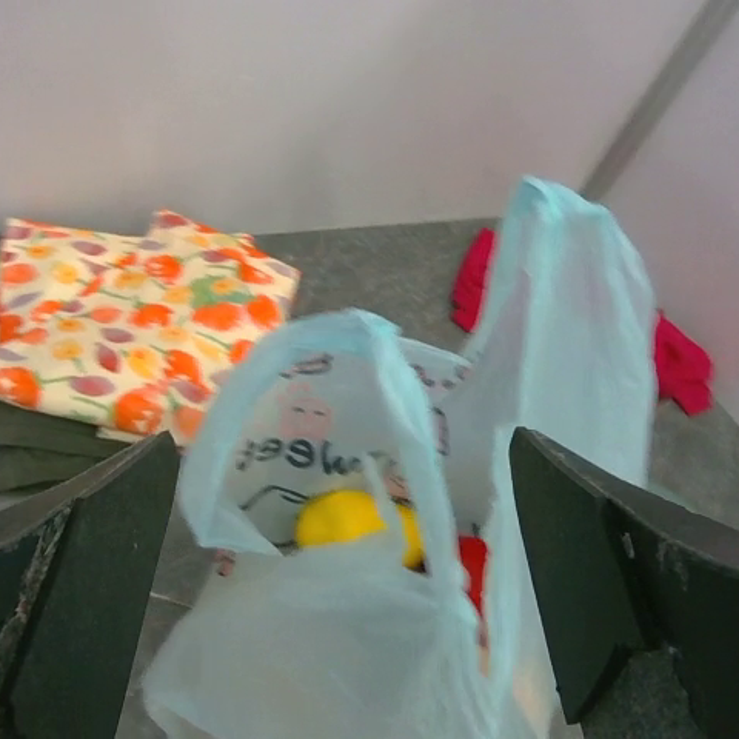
**Question:** From the tips of the fingers, how far is it to the bag located at (264,665)?
**Answer:** 14.6 centimeters

**Question:** Give the depth of the yellow fruit relative to the camera.
**Answer:** 45.8 centimeters

